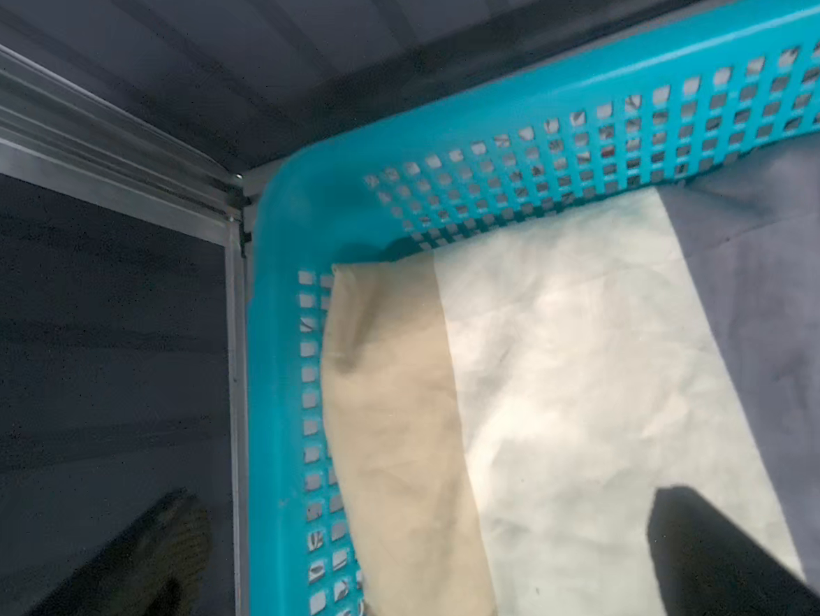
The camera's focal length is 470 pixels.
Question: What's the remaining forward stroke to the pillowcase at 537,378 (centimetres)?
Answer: That'd be 9.8 centimetres.

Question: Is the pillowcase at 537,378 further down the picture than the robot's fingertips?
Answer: No.

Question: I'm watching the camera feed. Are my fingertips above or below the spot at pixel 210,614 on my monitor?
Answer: The fingertips appear above the spot at pixel 210,614 in the image.

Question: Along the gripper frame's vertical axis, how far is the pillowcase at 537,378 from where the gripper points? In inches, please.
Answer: Go 2.2 inches down.

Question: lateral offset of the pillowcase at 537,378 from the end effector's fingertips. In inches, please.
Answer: Looks like 2.0 inches right.

